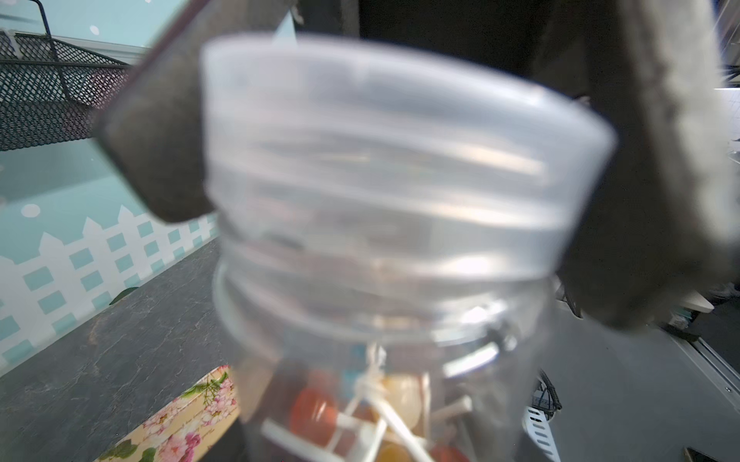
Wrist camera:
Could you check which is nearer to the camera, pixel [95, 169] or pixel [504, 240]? That would be pixel [504, 240].
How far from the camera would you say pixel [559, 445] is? Somewhere near 39.7cm.
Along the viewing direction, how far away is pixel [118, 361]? Roughly 42.7cm from the viewpoint.
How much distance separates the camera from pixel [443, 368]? Roughly 8.2cm from the viewpoint.
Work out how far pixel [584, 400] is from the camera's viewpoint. I'd say 46.3cm.
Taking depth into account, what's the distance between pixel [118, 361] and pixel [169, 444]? I get 18.8cm.
